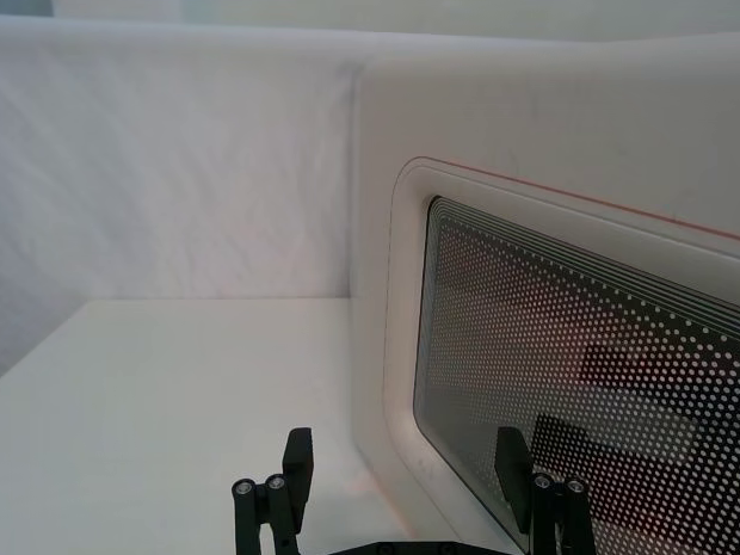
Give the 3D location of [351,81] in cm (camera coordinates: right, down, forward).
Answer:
(-1.9, -20.1, 48.6)

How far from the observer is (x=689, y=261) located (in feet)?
0.36

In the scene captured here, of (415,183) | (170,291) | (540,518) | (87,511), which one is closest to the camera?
(540,518)

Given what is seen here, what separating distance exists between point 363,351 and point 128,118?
373mm

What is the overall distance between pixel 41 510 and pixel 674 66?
0.38 meters

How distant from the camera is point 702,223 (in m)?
0.10

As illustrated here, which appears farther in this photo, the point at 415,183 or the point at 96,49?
the point at 96,49

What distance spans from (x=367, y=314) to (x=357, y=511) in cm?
12.4

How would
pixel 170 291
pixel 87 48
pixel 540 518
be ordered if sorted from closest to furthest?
pixel 540 518, pixel 87 48, pixel 170 291

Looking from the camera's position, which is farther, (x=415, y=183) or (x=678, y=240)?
(x=415, y=183)

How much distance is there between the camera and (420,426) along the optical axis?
0.26 meters

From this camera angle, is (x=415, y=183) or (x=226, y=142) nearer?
(x=415, y=183)

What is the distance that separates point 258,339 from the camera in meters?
0.48

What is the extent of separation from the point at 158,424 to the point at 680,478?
34.4cm

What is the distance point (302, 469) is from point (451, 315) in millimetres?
95

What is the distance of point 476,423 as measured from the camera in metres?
0.21

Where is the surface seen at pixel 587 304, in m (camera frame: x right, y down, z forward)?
(0.068, 0.009, 0.146)

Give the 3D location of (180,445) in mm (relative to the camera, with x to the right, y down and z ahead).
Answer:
(-137, 122, 343)

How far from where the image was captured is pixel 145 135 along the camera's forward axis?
49.0 centimetres

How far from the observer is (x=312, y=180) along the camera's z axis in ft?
1.72

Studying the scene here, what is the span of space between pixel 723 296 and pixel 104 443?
14.91 inches

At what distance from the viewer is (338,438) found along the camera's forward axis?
35.2cm

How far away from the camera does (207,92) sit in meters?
0.48
